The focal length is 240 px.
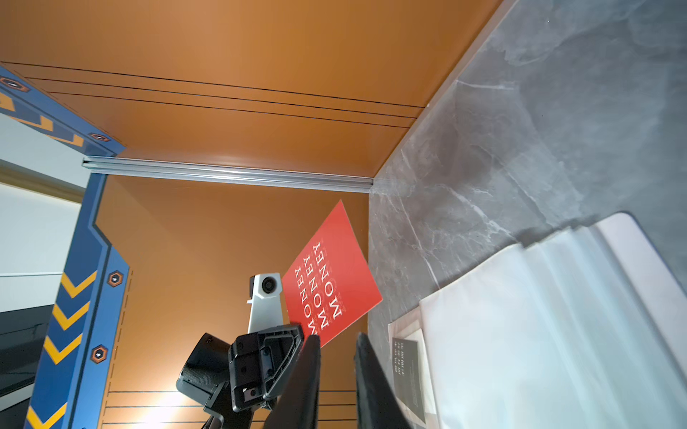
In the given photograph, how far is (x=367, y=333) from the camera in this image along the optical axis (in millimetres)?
755

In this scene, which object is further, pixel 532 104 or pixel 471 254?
pixel 471 254

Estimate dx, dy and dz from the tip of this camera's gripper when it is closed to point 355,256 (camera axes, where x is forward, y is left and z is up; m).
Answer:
(0.107, -0.016, 0.014)

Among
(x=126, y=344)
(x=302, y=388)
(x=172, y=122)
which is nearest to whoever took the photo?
(x=302, y=388)

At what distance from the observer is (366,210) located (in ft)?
2.803

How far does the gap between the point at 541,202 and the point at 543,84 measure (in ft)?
0.308

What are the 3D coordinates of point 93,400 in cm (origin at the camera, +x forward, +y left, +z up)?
(67.7, 68.4, -50.4)

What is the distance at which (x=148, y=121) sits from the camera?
56.6cm

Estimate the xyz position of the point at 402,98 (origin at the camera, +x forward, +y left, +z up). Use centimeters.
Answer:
(45.5, -12.5, 19.6)

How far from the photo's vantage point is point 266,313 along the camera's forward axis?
13.02 inches

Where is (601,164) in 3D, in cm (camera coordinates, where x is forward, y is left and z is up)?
(15.9, -17.6, 2.8)

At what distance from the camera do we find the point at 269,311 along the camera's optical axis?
0.333 meters

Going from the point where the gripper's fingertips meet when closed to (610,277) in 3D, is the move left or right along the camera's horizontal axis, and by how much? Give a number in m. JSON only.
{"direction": "right", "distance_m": 0.171}

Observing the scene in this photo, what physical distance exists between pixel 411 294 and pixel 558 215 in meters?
0.296

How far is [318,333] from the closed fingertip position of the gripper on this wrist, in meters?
0.143

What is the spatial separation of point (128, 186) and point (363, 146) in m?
0.783

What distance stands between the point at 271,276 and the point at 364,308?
0.628 feet

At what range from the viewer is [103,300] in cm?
72.7

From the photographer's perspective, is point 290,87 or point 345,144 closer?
point 290,87

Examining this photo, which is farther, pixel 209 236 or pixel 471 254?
pixel 209 236

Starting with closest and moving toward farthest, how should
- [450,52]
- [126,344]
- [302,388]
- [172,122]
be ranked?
[302,388] < [450,52] < [172,122] < [126,344]

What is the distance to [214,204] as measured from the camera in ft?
2.680

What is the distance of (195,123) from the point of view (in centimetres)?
56.7

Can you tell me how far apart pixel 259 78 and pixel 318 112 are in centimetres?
13.0

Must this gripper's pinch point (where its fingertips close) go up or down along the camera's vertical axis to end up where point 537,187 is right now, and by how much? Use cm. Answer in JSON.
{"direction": "up", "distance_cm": 6.8}

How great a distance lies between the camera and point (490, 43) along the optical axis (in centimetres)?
27.4

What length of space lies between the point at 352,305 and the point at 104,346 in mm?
910
